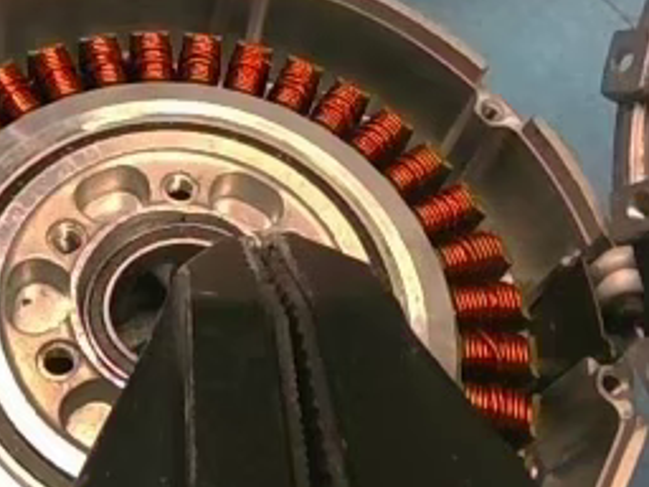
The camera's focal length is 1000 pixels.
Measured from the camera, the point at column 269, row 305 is 8.4 centimeters away.
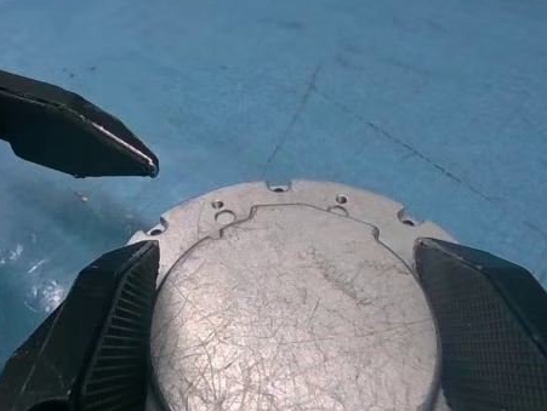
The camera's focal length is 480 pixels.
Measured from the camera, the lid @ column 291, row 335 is 9.0 centimeters away.
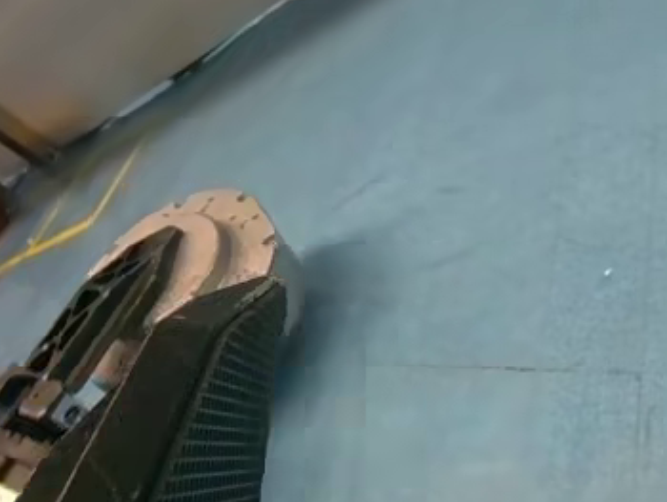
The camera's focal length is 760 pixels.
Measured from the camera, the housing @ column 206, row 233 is 30.9 centimeters away.
